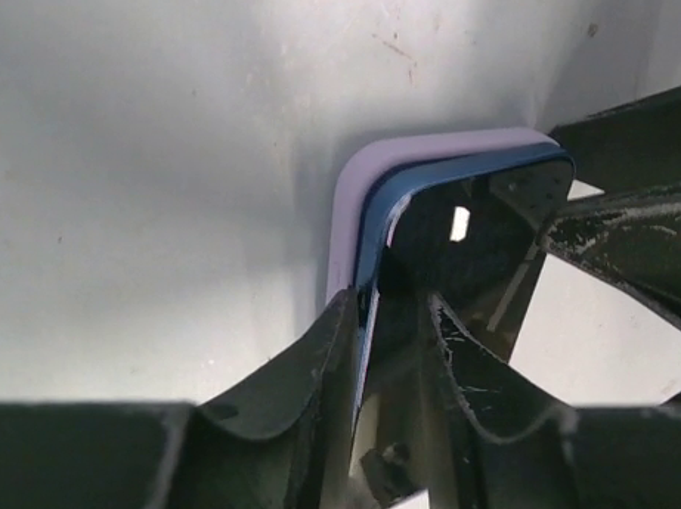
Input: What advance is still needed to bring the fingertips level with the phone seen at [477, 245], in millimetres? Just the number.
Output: 13
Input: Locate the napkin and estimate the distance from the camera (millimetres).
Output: napkin not found
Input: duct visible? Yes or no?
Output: no
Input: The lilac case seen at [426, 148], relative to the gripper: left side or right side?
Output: right
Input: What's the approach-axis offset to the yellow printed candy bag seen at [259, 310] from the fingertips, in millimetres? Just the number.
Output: not in frame
